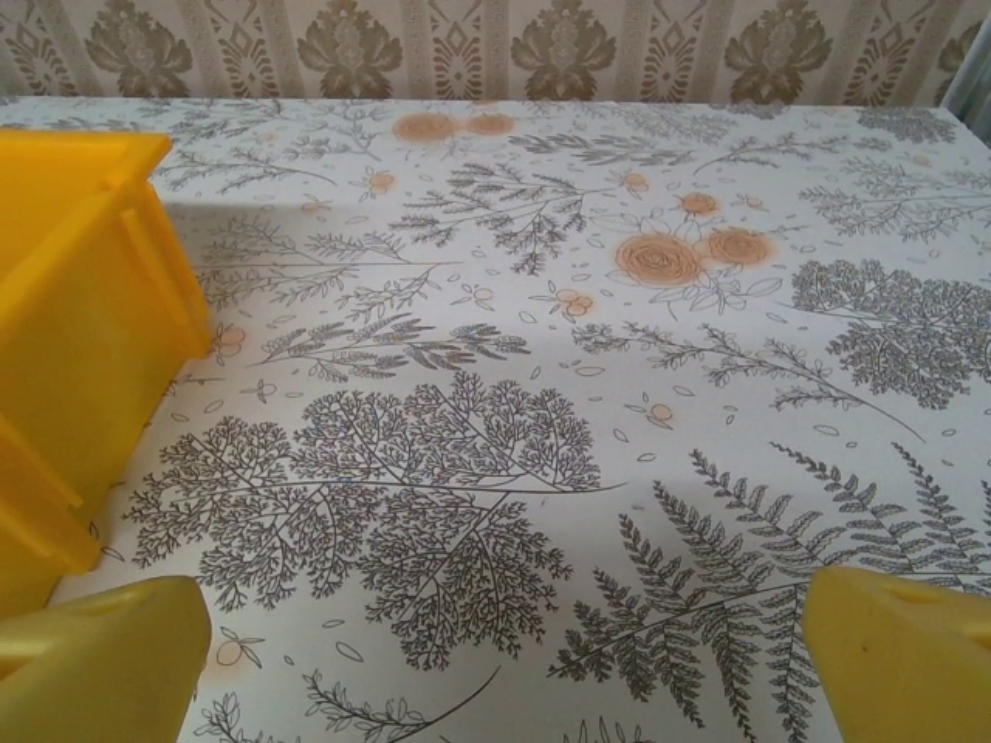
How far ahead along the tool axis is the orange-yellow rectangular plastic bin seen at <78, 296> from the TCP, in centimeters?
Around 9.6 cm forward.
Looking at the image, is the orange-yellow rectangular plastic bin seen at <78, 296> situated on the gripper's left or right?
It's left for the orange-yellow rectangular plastic bin seen at <78, 296>.
